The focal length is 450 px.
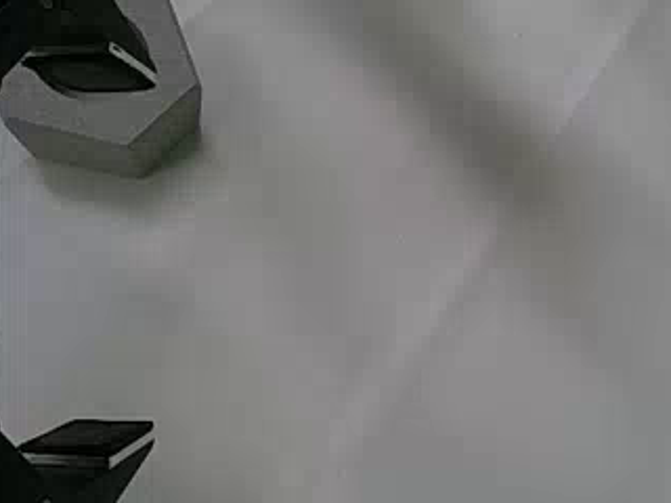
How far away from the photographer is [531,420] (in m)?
0.329

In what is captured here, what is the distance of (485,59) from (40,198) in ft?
1.091

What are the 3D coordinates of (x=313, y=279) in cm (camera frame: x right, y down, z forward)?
(-1.4, 1.9, 29.8)

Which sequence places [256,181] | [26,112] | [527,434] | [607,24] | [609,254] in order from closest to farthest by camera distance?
[26,112] → [256,181] → [527,434] → [609,254] → [607,24]

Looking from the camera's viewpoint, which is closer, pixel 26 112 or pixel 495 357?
pixel 26 112

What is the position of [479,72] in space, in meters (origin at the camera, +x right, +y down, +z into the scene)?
(0.118, -0.148, 0.364)

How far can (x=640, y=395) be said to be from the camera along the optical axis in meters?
0.364

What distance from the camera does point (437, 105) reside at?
0.347 metres

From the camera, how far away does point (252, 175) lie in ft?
0.976

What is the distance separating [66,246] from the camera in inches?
10.29

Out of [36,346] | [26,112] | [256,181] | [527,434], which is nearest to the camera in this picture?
[26,112]

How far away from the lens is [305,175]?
308 mm

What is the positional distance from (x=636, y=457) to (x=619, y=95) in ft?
1.074

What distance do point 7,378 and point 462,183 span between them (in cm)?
30.7

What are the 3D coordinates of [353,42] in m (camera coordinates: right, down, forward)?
(0.014, -0.154, 0.334)

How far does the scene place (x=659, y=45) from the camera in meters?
0.435

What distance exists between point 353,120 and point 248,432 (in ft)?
0.716

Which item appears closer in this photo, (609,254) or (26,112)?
(26,112)

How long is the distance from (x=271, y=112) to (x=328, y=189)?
0.209 feet

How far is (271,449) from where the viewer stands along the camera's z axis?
274 mm

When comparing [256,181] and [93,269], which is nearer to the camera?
[93,269]

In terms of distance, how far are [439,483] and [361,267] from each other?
0.157 metres

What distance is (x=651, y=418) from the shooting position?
0.364m
